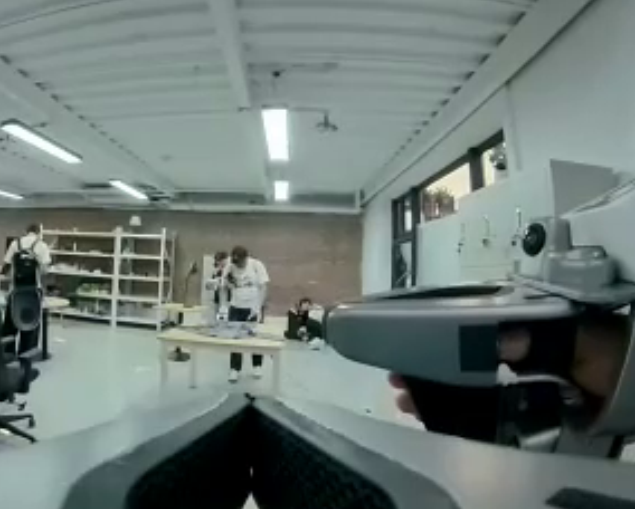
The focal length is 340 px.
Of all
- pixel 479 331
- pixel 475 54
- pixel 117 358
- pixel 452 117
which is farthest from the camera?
pixel 117 358

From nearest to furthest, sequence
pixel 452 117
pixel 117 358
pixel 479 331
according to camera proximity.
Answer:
pixel 479 331 → pixel 452 117 → pixel 117 358

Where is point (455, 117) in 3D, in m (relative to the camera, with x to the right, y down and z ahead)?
(1.293, -1.230, 2.955)

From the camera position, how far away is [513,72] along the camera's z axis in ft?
6.797

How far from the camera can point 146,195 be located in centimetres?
501.1

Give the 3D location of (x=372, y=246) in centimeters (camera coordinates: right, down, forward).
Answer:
(89.5, -12.5, 559.3)

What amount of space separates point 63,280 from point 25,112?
3630mm

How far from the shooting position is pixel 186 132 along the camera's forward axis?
11.663 feet

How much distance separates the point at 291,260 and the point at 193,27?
4.155 meters

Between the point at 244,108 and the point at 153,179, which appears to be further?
the point at 153,179

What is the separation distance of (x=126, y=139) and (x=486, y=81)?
391.8 cm

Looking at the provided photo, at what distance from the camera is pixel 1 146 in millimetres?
3306

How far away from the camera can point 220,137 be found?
3.718m

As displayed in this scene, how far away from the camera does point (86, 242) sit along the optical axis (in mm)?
5071

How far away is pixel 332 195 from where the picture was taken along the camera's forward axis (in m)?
5.536

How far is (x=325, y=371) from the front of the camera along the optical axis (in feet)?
14.406

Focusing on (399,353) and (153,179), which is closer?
(399,353)

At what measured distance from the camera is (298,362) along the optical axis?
4700mm

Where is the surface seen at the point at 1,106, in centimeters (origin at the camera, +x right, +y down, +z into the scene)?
(-325.0, -156.4, 237.9)

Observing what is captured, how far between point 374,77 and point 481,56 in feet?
2.836

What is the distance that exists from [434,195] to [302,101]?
2.355m

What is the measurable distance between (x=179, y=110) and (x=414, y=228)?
367.5 cm

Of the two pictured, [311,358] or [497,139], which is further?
[311,358]
